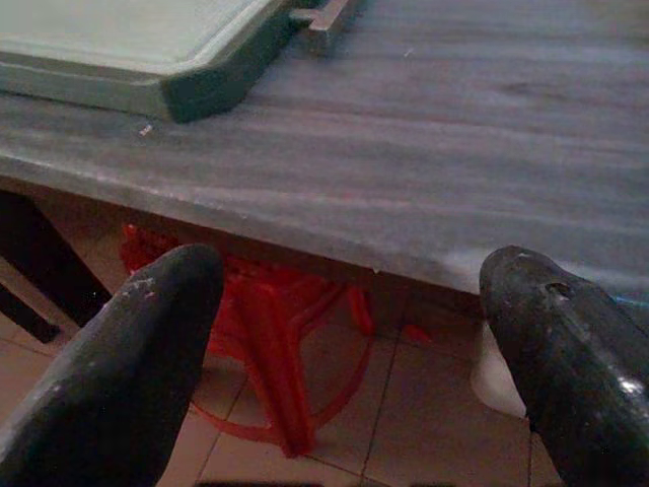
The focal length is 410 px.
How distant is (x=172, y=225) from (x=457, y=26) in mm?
195

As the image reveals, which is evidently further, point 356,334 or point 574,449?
point 356,334

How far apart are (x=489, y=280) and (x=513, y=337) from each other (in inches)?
0.65

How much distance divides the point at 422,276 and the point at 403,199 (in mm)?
30

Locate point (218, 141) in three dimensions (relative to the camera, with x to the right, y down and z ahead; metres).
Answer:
(-0.048, -0.044, 0.179)

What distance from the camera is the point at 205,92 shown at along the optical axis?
0.598 ft

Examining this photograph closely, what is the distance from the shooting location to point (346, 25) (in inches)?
9.52

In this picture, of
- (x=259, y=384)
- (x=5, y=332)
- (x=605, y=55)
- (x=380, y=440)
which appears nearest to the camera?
(x=605, y=55)

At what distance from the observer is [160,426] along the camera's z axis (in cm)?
6.8

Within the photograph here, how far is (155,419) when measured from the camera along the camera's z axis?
0.07m

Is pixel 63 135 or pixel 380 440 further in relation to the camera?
pixel 380 440

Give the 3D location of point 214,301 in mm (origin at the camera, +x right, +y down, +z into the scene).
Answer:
(-27, 14, 96)

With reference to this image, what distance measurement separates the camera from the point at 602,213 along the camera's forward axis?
0.15 metres

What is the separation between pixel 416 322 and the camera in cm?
90.3

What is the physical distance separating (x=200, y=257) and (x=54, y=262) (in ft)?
1.49

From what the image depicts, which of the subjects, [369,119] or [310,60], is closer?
[369,119]

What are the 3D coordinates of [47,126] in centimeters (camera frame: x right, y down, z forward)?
(-13.0, -5.4, 18.8)

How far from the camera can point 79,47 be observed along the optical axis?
18.9 cm

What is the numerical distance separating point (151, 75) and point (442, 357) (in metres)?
0.81

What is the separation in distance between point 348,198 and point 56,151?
0.13 m

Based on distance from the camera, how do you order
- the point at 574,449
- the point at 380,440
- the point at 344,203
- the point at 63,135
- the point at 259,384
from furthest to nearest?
1. the point at 380,440
2. the point at 259,384
3. the point at 63,135
4. the point at 344,203
5. the point at 574,449

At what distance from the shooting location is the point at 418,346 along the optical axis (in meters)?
0.87

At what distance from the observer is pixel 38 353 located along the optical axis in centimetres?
87.8
